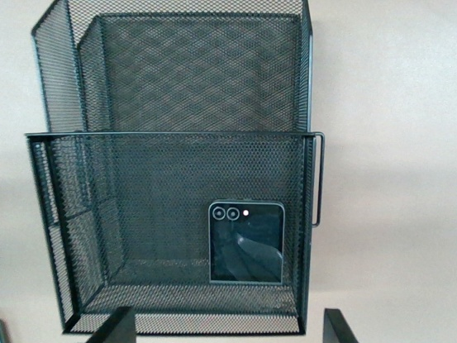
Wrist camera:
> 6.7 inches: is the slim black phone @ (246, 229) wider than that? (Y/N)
N
